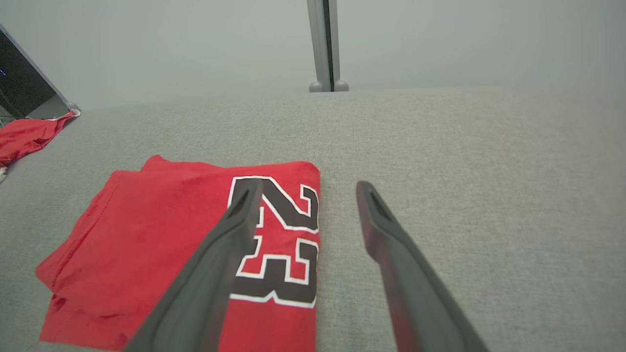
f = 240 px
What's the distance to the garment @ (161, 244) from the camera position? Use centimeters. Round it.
17 cm
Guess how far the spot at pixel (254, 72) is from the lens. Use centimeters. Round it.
67 cm
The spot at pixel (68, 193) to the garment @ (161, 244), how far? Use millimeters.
224 mm
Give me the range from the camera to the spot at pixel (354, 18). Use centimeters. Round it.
53 cm
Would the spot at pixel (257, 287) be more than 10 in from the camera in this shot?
No
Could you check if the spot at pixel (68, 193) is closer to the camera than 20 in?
Yes
